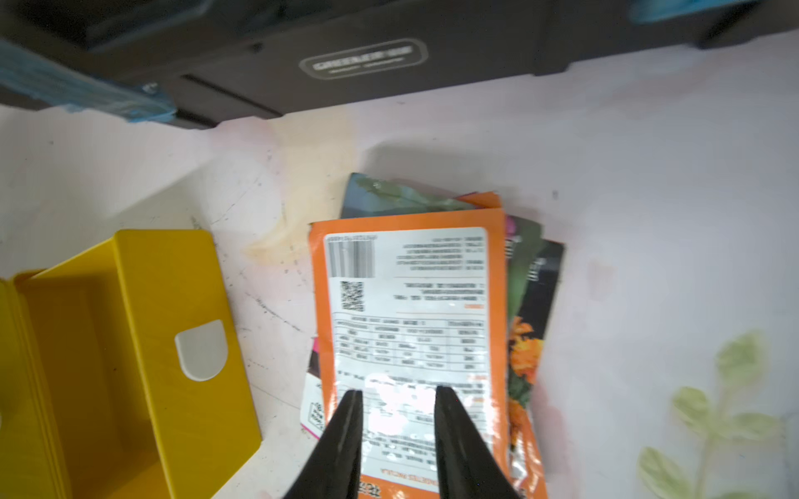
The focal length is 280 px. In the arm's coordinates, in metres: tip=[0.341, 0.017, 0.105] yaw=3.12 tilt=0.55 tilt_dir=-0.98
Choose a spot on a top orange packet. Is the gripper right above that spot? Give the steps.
Top orange packet: pixel (410, 302)
Spot straight below the gripper: (435, 340)
Offset right in the image ≈ -0.013 m
Offset up in the image ≈ 0.019 m
Image right, in the arm's axes = (cos(yaw), sin(yaw)) = (cos(3.12), sin(3.12)) = (-1.000, 0.022)
Image up, in the arm's axes = (-sin(yaw), cos(yaw)) = (-0.022, -1.000)
Move = offset right × image right + offset up × image up = -0.013 × (-1.000, 0.022) + 0.019 × (-0.022, -1.000) = (0.013, -0.019) m
Target = tip + move = (0.341, 0.017) + (0.013, -0.019) = (0.354, -0.002) m
Length of the move = √(0.013² + (-0.019)²) = 0.023 m
Lined up (within 0.02 m)? 0.023 ≥ 0.02, so no
